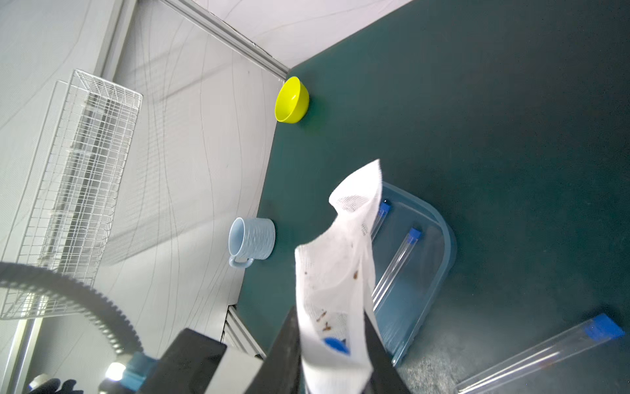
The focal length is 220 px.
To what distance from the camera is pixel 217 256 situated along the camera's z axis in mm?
652

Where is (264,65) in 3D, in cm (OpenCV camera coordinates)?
(-17.1, -36.0, 67.1)

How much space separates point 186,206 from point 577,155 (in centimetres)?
72.0

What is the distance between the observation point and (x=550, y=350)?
206 millimetres

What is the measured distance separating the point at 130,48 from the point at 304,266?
661 millimetres

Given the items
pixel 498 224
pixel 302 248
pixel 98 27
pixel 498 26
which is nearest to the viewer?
pixel 302 248

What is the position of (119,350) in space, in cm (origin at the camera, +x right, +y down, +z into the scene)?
(-10.0, 7.3, 10.9)

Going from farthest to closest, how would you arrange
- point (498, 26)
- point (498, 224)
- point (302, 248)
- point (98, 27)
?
1. point (98, 27)
2. point (498, 26)
3. point (498, 224)
4. point (302, 248)

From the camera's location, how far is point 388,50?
42.9cm

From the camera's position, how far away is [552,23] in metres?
0.256

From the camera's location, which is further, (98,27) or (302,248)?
(98,27)

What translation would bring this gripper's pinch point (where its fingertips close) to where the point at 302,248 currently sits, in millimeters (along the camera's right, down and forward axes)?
(-9, -26, 8)

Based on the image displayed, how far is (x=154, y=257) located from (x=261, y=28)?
61.7 centimetres

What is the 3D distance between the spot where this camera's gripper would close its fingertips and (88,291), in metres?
0.119

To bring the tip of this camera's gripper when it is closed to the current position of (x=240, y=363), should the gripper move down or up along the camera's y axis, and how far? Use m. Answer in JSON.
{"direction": "down", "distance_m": 0.025}

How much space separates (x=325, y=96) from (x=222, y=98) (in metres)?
0.299

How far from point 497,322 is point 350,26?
577 mm

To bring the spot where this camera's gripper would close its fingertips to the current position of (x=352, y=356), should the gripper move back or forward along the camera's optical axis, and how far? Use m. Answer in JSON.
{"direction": "back", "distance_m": 0.027}

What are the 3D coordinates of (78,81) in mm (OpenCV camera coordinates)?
(-475, -201, 430)

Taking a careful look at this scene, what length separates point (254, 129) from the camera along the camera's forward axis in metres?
0.683

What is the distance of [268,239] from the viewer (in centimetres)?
56.3

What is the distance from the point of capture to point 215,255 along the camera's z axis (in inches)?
25.60

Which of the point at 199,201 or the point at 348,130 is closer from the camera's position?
the point at 348,130

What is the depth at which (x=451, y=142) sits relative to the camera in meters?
0.310

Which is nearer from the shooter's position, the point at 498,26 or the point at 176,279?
the point at 498,26

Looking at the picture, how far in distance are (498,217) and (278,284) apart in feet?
1.473

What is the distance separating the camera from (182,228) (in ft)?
1.927
